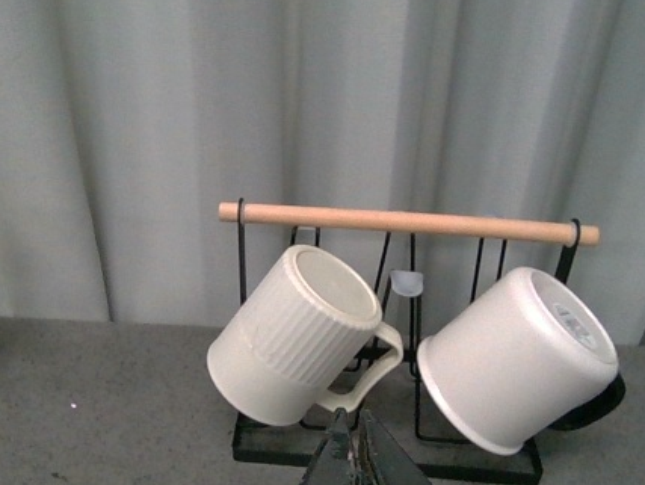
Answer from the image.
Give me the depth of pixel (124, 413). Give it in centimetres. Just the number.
46.8
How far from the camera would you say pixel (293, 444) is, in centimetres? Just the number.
44.4
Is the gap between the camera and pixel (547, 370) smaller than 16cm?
No
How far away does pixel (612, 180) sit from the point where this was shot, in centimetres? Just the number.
53.9
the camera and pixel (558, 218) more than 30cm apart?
Yes
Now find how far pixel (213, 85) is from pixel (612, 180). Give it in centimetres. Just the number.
34.9
